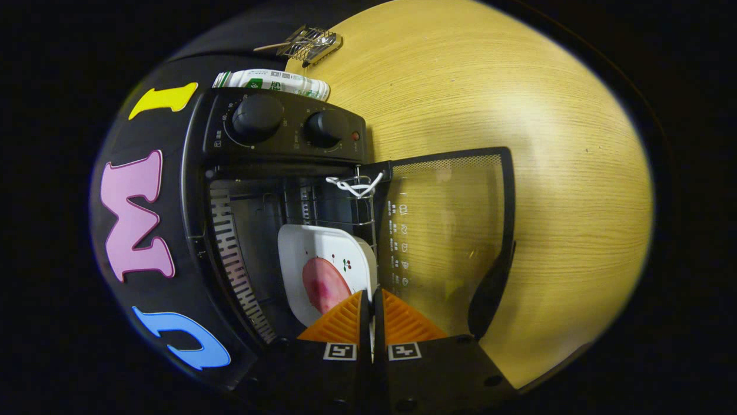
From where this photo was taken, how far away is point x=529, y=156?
4.9 inches
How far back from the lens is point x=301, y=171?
6.0 inches
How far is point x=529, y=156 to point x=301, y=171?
8.1 inches
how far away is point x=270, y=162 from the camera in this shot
5.0 inches
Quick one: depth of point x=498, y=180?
5.7 inches
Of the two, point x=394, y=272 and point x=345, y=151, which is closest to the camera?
point x=345, y=151
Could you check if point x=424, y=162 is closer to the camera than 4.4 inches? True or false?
false
